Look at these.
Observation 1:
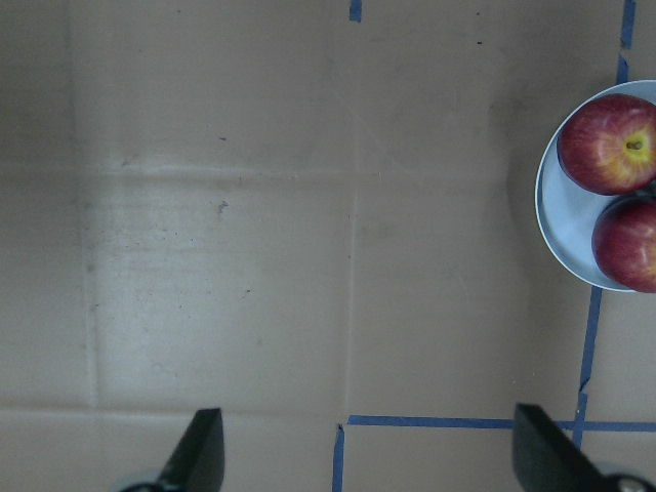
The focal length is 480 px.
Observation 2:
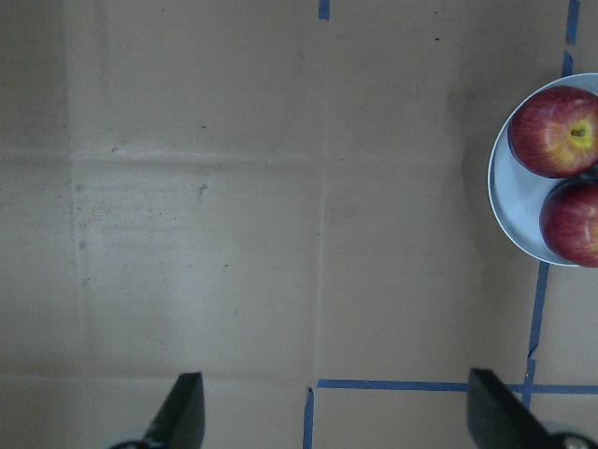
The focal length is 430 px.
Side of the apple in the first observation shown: right.
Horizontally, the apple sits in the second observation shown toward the right.
